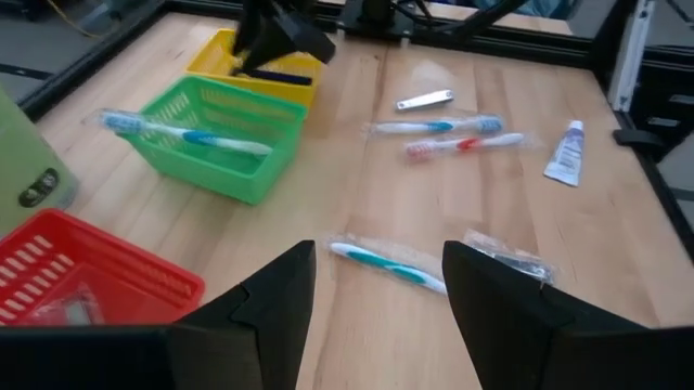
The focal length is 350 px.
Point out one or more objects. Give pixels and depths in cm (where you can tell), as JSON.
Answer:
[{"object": "teal toothbrush", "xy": [385, 265], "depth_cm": 31.2}, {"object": "dark stick", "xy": [271, 76]}]

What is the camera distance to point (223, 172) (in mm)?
303

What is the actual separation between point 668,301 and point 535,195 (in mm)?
144

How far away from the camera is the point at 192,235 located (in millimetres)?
324

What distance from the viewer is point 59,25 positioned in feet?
7.53

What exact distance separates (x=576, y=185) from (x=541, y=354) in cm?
40.1

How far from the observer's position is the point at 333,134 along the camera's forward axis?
427 millimetres

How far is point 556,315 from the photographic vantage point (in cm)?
6.1

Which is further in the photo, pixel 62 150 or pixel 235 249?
pixel 62 150

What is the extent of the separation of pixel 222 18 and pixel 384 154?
419 millimetres

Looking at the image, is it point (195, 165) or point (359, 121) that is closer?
point (195, 165)

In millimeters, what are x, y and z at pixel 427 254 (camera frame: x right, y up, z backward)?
(72, -52, -327)

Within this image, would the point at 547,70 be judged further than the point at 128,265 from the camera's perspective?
Yes

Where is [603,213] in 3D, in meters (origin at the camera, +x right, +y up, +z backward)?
(0.270, -0.017, -0.371)

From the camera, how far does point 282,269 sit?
0.08 m

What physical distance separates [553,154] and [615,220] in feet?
0.33

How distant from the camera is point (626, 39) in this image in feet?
1.63

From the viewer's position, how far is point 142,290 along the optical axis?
282 mm
